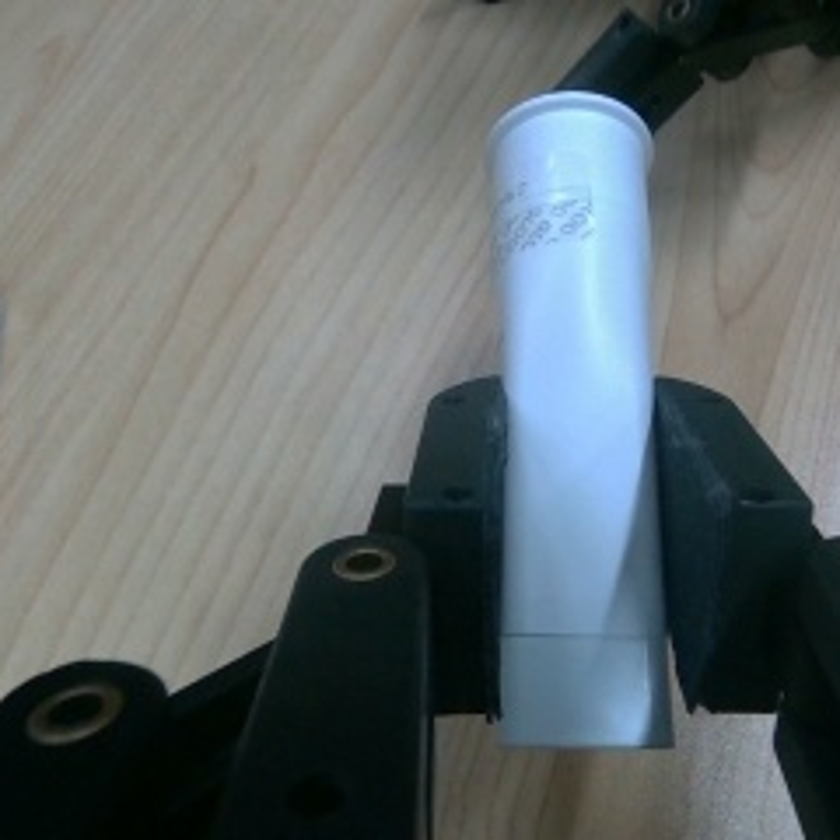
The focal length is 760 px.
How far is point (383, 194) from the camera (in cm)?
19.3
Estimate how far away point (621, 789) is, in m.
0.12
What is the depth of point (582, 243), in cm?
10.5
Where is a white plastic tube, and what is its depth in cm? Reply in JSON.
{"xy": [582, 680], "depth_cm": 8.7}
